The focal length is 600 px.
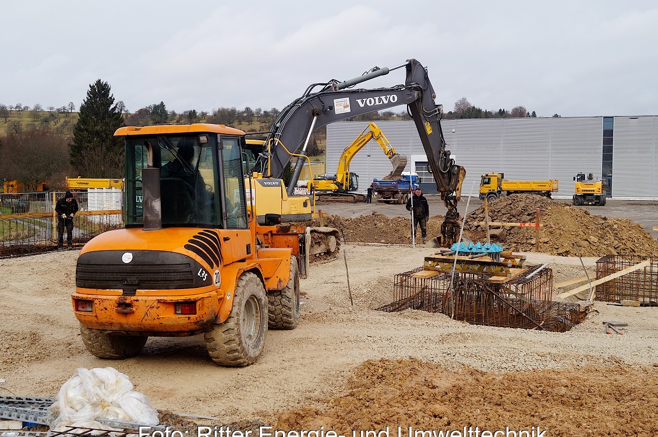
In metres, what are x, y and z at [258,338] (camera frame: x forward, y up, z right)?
(6.99, -1.41, -0.82)

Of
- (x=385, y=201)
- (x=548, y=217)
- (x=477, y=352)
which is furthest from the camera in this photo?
(x=385, y=201)

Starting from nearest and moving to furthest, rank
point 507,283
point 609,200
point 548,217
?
point 507,283
point 548,217
point 609,200

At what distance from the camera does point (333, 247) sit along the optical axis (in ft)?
55.8

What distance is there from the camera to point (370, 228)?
2442cm

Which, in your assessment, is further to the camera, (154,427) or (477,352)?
(477,352)

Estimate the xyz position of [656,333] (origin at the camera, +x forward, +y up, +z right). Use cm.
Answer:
(916, -178, 507)

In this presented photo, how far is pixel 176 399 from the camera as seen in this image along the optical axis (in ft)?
18.8

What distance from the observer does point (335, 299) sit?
11.7m

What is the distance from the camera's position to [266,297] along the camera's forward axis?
7543 millimetres

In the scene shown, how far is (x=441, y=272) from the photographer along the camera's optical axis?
34.7 feet

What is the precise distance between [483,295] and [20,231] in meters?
14.1

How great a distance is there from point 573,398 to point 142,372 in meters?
4.41

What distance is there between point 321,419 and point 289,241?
820 centimetres

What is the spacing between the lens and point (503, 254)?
11.4 metres

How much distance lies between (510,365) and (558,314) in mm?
4179

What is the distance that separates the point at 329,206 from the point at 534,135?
26.3 m

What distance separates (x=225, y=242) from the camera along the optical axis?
6.50 meters

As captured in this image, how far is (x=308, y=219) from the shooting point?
1197 cm

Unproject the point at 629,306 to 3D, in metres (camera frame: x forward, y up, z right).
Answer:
(12.03, -1.78, 6.10)

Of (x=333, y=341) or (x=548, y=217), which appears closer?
(x=333, y=341)

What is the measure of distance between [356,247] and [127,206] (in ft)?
42.5

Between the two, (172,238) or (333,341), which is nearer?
(172,238)
